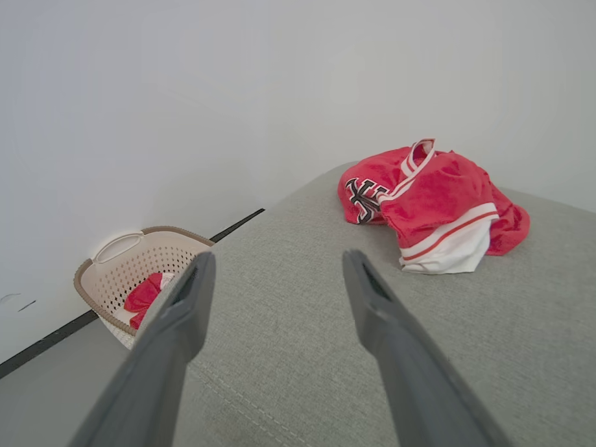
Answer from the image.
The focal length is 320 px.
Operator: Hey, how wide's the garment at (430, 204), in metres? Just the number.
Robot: 0.166
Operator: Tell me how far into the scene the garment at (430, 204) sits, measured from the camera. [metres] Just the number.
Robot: 0.305
